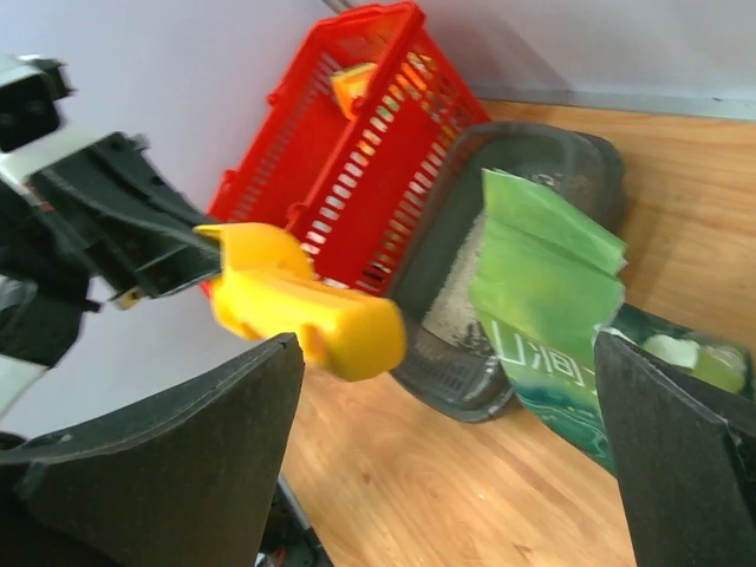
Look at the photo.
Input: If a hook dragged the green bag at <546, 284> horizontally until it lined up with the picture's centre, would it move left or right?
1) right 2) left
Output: 2) left
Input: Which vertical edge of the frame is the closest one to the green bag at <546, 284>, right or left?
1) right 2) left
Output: 1) right
